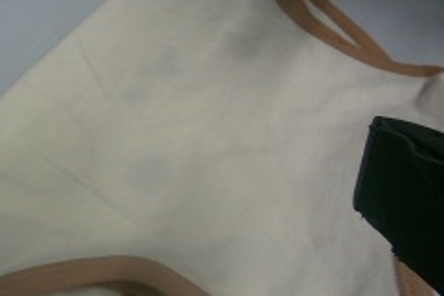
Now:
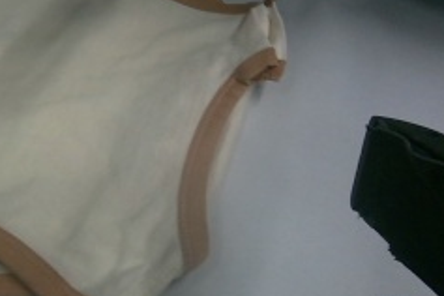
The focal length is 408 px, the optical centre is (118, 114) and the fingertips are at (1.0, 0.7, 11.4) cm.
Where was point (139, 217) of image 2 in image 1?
out of view
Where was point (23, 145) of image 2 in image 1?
[212, 198]
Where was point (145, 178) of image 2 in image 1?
[351, 254]
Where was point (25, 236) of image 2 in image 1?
out of view
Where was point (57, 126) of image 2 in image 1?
[244, 181]
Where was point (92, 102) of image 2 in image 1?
[277, 157]
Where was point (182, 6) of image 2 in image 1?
[351, 59]
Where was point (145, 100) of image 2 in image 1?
[334, 162]
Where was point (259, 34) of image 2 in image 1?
out of view
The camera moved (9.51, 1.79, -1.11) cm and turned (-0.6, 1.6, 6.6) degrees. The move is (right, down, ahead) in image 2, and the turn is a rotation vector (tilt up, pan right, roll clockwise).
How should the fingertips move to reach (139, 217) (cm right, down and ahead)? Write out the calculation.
Same point in image 1: out of view, so can't triangulate
Estimated depth ≈ 19.1 cm
Right of the camera = (x − centre x) × depth ÷ focal length = (139 − 118) × 19.1 ÷ 408 = 1.0 cm
Down from the camera = (y − centre y) × depth ÷ focal length = (217 − 114) × 19.1 ÷ 408 = 4.8 cm
Offset = (right, down, depth) − fingertips = (1.0, 4.8, 19.1) − (1.0, 0.7, 11.4) = (0.0, 4.1, 7.7) cm
Would the fingertips close on that exact spot? no
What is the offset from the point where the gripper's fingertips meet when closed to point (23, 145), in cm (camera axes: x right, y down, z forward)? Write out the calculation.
Same point in image 1: (212, 198)
Lens distortion: small
With the camera's turn undone = (212, 198) rotated by (0.6, -1.6, -6.6) degrees = (209, 182)
Parallax in x = 209 − 23 = 186 px
Pixels from centre = 209 − 118 = 91 px
Depth = (focal length × move right − pixels from centre × move ahead) ÷ parallax = (408 × 9.51 − 91 × (-1.11)) ÷ 186 = (3880.08 − (-101.01)) ÷ 186 = 3981.09 ÷ 186 = 21.4 cm
Right of the camera = (x − centre x) × depth ÷ focal length = (23 − 118) × 21.4 ÷ 408 = -5.0 cm
Down from the camera = (y − centre y) × depth ÷ focal length = (145 − 114) × 21.4 ÷ 408 = 1.6 cm
Offset = (right, down, depth) − fingertips = (-5.0, 1.6, 21.4) − (1.0, 0.7, 11.4) = (-6.0, 0.9, 10.0) cm
Would the fingertips close on that exact spot? no
